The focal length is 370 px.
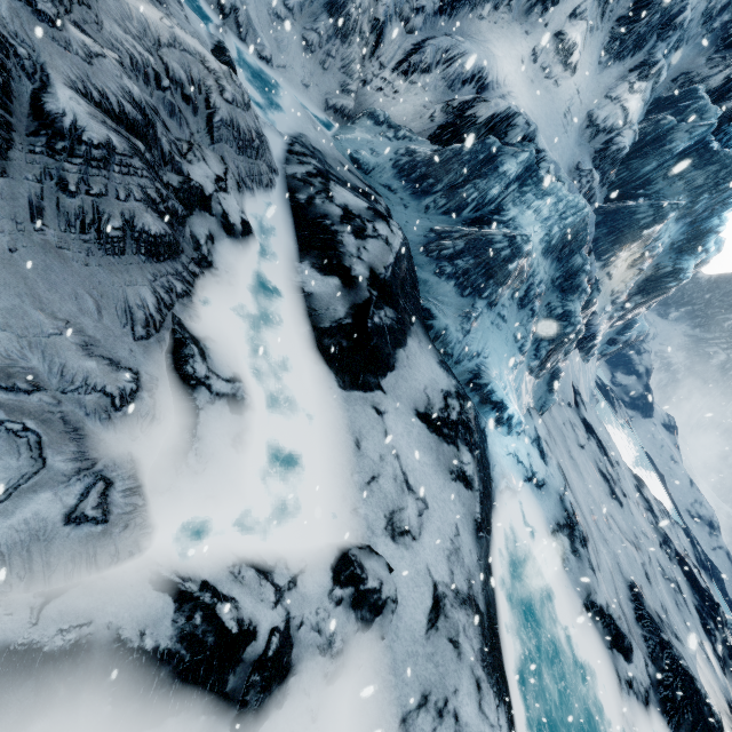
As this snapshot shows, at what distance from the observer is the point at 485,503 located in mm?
8289

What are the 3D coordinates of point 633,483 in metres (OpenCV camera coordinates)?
(17.68, 7.76, 24.23)

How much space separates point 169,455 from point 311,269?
15.1 ft

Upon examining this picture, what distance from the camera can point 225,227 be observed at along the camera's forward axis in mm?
6172

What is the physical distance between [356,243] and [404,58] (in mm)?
10338

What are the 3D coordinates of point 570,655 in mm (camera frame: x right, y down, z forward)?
(4955, 7037, 8883)

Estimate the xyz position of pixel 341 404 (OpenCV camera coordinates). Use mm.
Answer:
(-434, 677, 6465)

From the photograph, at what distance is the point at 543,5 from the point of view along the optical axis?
18562mm

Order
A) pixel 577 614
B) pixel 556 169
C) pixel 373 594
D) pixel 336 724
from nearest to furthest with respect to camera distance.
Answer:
pixel 336 724
pixel 373 594
pixel 577 614
pixel 556 169

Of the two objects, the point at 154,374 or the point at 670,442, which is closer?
the point at 154,374

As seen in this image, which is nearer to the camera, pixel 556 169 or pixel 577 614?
pixel 577 614

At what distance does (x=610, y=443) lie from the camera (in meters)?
24.6

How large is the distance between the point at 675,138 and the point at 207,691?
108 feet

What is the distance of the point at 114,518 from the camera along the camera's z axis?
131 inches

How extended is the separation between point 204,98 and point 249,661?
846 cm

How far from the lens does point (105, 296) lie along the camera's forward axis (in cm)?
399

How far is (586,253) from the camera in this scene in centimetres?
1421

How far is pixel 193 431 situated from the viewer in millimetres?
4320

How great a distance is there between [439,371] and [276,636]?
6399mm

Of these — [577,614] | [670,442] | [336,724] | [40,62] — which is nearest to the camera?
[40,62]

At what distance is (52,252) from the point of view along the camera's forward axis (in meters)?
3.62

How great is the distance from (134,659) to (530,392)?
46.6 ft

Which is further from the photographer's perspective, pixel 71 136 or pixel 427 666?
pixel 427 666
